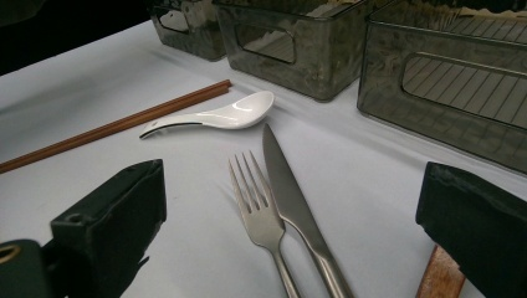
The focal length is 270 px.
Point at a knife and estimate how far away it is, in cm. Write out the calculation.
Location: (291, 204)
Edge pixels: (287, 221), (309, 210)
Size in pixels = sqrt((309 - 287)^2 + (221 - 210)^2) = 25 px
Actual size: about 1.6 cm
Depth = focal length * actual size / size in pixels = 270 * 1.6 / 25 = 17.3 cm
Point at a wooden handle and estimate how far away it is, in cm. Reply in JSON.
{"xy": [444, 277], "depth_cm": 12.4}
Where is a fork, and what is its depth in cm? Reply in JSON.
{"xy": [262, 220], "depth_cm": 17.0}
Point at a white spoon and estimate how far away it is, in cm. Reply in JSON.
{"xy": [236, 116], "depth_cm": 23.8}
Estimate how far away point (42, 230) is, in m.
0.197
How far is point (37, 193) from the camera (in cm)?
22.8
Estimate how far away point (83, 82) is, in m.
0.380
